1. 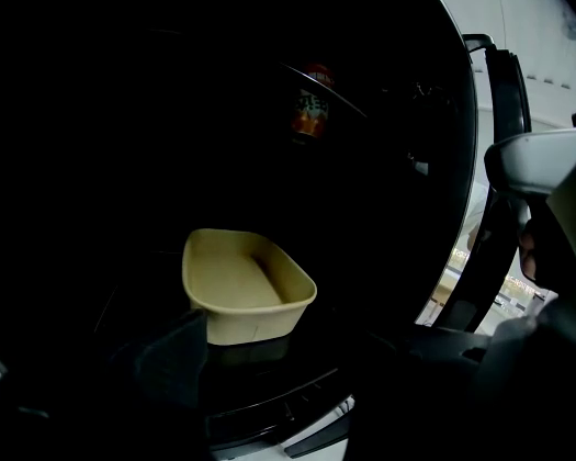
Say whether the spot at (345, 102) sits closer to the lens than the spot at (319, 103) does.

yes

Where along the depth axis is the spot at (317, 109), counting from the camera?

approx. 19.3 cm

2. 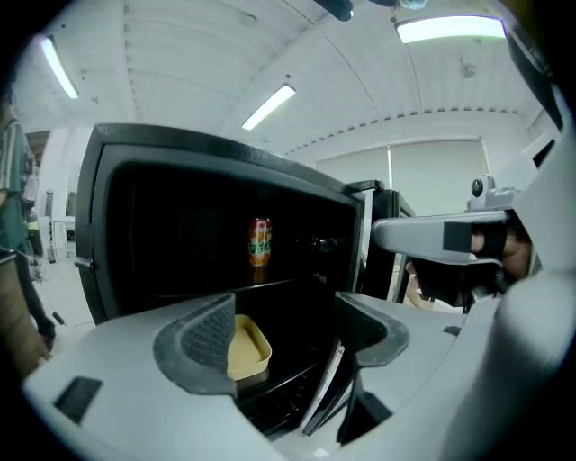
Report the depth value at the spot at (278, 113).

approx. 218.8 cm

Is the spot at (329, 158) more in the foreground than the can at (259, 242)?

no

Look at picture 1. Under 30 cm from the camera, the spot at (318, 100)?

yes

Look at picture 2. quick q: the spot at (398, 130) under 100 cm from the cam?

no

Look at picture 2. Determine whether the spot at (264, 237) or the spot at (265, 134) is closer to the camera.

the spot at (264, 237)

